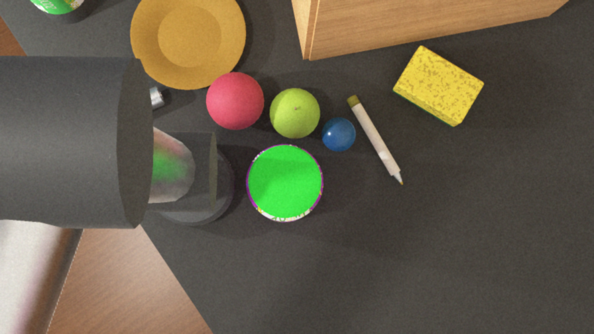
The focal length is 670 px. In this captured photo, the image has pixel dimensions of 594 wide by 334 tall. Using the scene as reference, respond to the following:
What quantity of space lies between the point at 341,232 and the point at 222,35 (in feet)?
0.975

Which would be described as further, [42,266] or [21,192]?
[42,266]

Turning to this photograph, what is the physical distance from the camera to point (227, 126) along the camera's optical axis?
816 millimetres

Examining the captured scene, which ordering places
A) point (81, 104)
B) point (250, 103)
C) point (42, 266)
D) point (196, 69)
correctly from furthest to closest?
1. point (196, 69)
2. point (250, 103)
3. point (42, 266)
4. point (81, 104)

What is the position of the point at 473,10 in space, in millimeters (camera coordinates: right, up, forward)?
(206, 183, 781)

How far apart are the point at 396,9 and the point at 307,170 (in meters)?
0.199

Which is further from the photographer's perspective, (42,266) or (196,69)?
(196,69)

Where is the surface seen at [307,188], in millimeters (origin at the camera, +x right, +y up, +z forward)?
(11, -24, 740)

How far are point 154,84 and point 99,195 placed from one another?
60.0 cm

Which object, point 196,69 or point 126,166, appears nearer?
point 126,166

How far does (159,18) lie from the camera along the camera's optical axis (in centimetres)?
86.4

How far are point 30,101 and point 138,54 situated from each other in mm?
589

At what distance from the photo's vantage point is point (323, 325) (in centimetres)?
83.8

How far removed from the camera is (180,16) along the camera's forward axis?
86.7 centimetres

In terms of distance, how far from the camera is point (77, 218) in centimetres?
29.3

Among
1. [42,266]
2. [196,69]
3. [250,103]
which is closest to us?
[42,266]

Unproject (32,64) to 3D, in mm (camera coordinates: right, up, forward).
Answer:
(-116, 45, 292)

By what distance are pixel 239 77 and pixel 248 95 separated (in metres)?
0.025

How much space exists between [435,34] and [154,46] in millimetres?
361

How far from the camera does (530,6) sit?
81.5cm

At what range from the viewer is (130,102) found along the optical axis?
299 millimetres

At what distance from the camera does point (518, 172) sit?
2.830 feet

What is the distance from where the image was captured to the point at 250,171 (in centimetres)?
74.1
